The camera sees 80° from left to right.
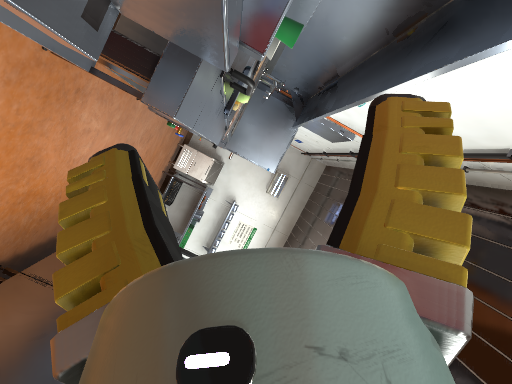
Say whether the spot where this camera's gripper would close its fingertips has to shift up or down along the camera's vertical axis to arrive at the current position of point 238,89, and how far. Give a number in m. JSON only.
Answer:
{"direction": "up", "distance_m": 0.212}

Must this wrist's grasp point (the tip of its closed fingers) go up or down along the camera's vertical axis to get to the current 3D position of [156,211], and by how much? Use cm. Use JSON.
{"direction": "down", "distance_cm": 1.7}

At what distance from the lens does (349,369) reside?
3.6cm

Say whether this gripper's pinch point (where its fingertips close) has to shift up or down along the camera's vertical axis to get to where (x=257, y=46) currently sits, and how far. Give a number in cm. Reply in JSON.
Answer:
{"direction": "up", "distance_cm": 9.6}

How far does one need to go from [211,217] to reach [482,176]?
16.421 ft

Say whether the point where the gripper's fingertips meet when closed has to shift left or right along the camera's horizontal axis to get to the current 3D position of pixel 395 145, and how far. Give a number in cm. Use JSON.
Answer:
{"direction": "right", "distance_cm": 3.9}

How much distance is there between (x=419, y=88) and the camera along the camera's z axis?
1496 millimetres

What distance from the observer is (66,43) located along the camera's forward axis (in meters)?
0.198

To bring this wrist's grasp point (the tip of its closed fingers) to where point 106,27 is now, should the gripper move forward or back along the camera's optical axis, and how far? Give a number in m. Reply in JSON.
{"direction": "forward", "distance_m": 0.102}

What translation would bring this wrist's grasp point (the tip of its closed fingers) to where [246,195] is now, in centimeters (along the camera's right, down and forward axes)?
(-20.2, 8.6, 636.3)

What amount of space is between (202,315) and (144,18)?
0.738 ft

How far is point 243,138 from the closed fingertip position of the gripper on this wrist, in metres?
2.735

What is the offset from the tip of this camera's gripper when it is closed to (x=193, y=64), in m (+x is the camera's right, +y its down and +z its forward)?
(-0.066, -0.124, 0.204)

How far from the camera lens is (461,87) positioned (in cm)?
131.2

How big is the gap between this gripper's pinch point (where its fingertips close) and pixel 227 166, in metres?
6.300

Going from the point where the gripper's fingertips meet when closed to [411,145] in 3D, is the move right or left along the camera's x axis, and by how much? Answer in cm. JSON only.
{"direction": "right", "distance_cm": 4.2}

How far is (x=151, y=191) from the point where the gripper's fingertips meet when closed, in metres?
0.040

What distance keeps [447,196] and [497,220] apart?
2777 millimetres

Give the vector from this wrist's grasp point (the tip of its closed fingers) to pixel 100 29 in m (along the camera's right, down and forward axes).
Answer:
(-0.109, -0.103, 0.096)

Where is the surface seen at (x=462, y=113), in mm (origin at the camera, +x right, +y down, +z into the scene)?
(1033, -393, 1523)
